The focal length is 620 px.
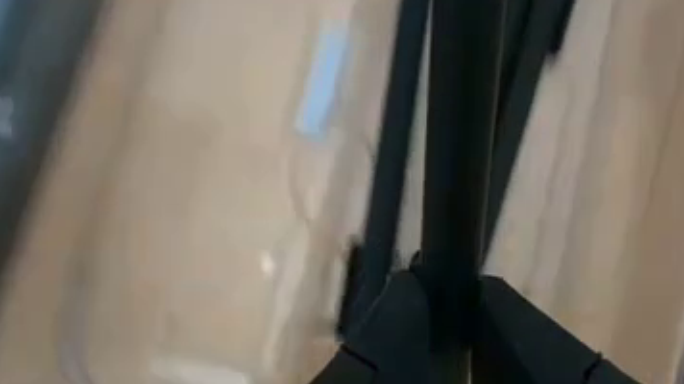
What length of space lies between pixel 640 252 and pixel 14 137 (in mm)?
205

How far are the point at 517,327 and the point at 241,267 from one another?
0.133 metres

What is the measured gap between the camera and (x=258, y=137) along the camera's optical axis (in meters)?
0.208

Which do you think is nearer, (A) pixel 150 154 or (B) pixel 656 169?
(B) pixel 656 169

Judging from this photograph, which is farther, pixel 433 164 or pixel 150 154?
pixel 150 154

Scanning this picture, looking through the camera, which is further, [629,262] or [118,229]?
[118,229]

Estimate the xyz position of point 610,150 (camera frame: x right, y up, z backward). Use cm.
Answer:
(8.5, 1.3, -19.0)

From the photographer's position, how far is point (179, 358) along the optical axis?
0.656 feet

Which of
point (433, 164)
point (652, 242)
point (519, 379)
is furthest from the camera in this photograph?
point (652, 242)

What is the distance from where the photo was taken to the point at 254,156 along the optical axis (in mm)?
207

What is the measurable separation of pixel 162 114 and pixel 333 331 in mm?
92

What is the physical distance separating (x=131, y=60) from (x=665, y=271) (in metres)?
0.187

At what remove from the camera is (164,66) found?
217mm

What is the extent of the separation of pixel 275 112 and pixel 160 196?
4.7 centimetres

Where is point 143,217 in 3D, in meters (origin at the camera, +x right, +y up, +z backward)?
(-0.064, -0.009, -0.209)

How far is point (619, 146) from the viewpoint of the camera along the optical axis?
0.190 meters

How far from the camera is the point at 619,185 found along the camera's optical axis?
188 millimetres

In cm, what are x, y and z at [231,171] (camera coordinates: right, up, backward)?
(-3.5, 0.7, -20.7)

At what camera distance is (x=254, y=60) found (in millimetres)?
212

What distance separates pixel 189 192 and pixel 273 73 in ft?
0.158

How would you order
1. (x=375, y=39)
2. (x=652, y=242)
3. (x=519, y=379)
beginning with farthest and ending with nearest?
(x=375, y=39)
(x=652, y=242)
(x=519, y=379)

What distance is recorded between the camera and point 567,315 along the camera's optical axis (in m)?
0.184

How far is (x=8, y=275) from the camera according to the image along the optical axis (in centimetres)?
21.3
